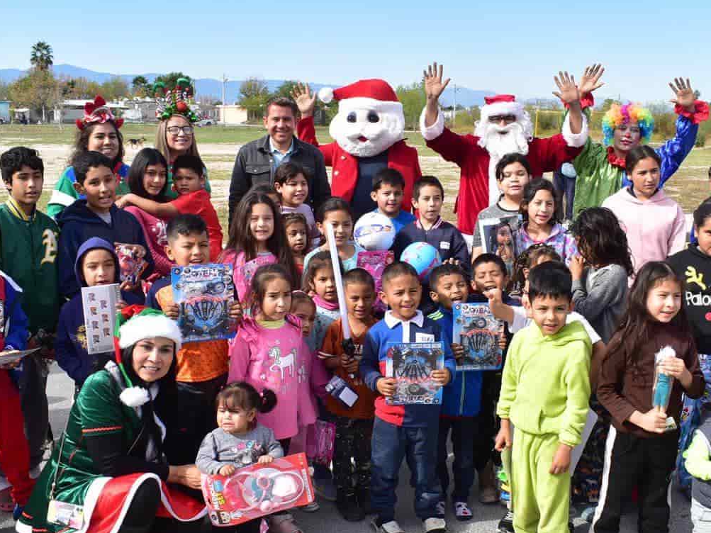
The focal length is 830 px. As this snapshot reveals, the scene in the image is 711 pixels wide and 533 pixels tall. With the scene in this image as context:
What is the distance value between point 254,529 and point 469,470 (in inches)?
52.7

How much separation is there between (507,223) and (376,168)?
160cm

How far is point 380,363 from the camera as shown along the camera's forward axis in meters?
4.37

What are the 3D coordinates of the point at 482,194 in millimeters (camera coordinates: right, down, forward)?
(1008, -570, 6571)

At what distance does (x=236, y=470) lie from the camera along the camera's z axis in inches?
153

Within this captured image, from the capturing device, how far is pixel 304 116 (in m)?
7.09

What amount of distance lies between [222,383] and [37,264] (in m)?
1.29

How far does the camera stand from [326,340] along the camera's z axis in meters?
4.65

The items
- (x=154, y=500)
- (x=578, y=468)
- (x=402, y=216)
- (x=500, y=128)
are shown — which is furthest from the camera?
(x=500, y=128)

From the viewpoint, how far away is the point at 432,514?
14.6ft

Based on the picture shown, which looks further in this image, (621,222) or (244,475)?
(621,222)

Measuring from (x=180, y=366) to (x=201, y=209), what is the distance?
1.51 m

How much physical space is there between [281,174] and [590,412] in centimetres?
258

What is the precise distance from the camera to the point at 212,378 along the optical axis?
4420 millimetres

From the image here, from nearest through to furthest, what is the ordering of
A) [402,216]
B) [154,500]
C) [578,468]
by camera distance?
[154,500] < [578,468] < [402,216]

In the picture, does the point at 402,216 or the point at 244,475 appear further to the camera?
the point at 402,216

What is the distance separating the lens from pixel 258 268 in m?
4.49

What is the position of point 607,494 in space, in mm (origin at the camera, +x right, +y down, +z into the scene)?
(1227, 1111, 3962)

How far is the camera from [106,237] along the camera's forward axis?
4.93m

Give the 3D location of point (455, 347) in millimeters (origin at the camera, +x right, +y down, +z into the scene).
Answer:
(539, 437, 4436)

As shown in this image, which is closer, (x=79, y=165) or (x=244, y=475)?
(x=244, y=475)

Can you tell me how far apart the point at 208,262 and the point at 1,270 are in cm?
111

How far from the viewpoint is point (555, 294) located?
3.83m
